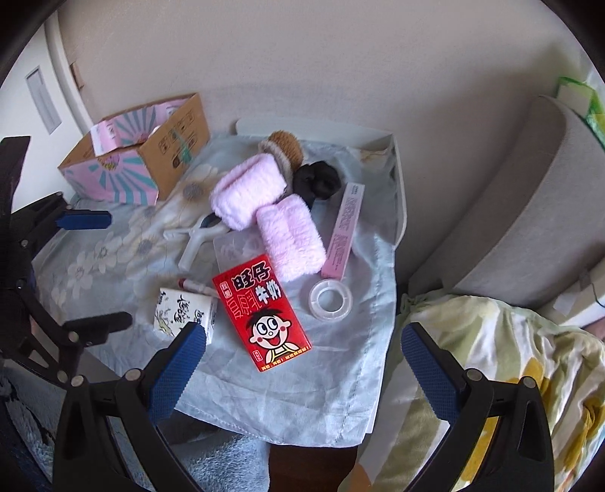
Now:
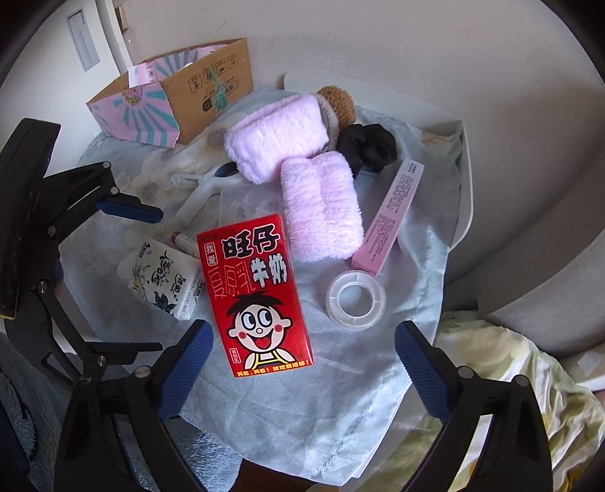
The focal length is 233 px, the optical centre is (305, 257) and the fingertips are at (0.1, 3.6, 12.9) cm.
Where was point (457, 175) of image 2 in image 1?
[393, 185]
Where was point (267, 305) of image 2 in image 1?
[272, 315]
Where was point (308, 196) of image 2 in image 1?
[281, 234]
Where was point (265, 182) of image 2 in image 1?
[245, 228]
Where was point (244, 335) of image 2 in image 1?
[261, 339]
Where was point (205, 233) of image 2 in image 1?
[219, 276]
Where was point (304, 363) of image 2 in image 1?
[305, 348]
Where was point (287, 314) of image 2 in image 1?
[286, 318]
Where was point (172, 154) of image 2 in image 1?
[155, 211]
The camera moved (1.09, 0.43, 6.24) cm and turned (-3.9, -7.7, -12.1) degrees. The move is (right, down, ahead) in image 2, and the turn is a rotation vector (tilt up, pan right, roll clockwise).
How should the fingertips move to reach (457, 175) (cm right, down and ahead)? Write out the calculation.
Match in image 1: (393, 185)
Lens distortion: too large to triangulate
Estimated depth ≈ 19.9 cm
Right of the camera ≈ 16.4 cm
Down from the camera ≈ -8.8 cm
Offset = (right, down, depth) - fingertips = (16.4, -8.8, 19.9) - (0.1, 3.6, 12.9) = (16.3, -12.4, 7.0) cm
Would closing now pinch that exact spot? no
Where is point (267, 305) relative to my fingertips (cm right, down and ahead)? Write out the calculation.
Match in image 1: (272, 315)
Lens distortion: small
With the camera's turn undone = (272, 315) rotated by (3.9, 7.7, 12.1) degrees = (294, 293)
Disparity in x = 294 - 267 = 27 px
Pixels from centre = 294 - 305 = -11 px
Depth = (focal length · move right - pixels from centre · move ahead) / disparity = (233 · 1.09 - (-11) · 6.24) / 27 = (253.97 - (-68.64)) / 27 = 322.61 / 27 = 11.9 cm
Right of the camera = (x - centre x) · depth / focal length = (267 - 305) · 11.9 / 233 = -1.9 cm
Down from the camera = (y - centre y) · depth / focal length = (305 - 257) · 11.9 / 233 = 2.5 cm
Offset = (right, down, depth) - fingertips = (-1.9, 2.5, 11.9) - (0.1, 3.6, 12.9) = (-2.0, -1.1, -1.0) cm
Would closing now pinch that exact spot? maybe
